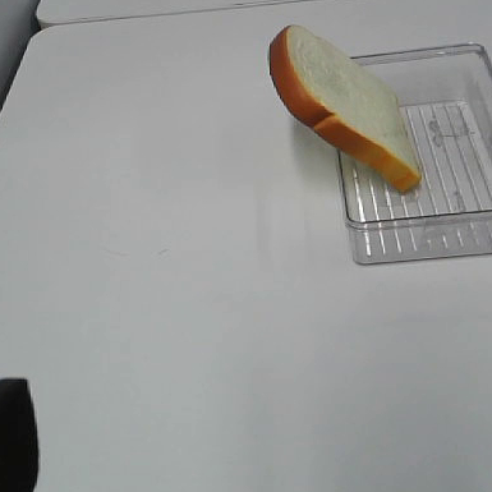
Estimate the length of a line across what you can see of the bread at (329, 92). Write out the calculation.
True span ≈ 13.9 cm
Endpoints: (270, 48), (416, 157)
Span in the image = √((416 − 270)² + (157 − 48)²) = 182 px
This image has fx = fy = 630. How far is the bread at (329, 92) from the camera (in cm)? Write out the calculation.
Depth = focal length × true span / span in the image = 630 × 13.9 / 182 = 48.1 cm
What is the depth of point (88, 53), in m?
0.653
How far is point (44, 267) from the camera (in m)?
0.471
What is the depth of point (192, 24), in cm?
67.1
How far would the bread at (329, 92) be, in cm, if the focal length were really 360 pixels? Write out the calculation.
Depth = focal length × true span / span in the image = 360 × 13.9 / 182 = 27.5 cm
